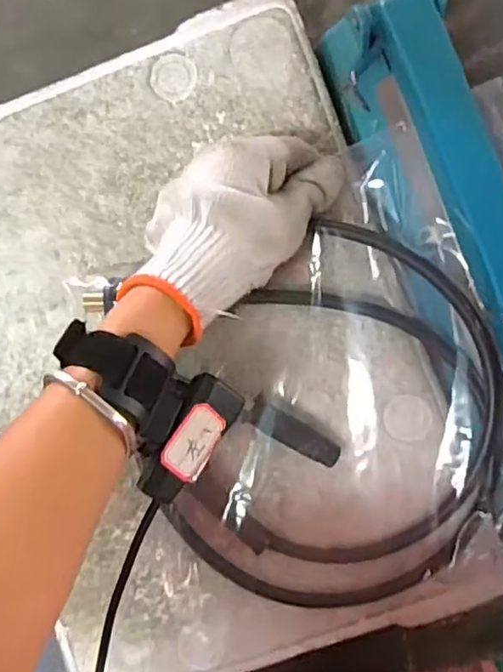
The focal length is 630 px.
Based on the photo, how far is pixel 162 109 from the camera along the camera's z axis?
1.302ft

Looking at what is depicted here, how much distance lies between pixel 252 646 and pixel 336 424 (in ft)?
0.49

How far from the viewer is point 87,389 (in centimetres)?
28.0

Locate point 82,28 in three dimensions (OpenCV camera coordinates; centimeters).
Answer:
(-12.7, -22.9, 45.9)

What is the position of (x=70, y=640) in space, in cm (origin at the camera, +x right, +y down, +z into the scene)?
(-11.9, 19.7, 40.4)

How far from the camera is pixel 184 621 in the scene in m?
0.40

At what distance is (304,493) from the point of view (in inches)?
15.63

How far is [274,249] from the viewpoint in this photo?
336 mm

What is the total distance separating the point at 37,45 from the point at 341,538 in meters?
0.41

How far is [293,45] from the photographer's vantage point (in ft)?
1.29

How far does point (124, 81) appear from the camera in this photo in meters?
0.40

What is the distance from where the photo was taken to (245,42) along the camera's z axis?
39.6 centimetres

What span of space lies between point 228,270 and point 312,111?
141 millimetres

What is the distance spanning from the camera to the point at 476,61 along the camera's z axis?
1.488ft

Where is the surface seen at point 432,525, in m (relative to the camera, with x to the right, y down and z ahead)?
(0.105, 0.110, 0.374)
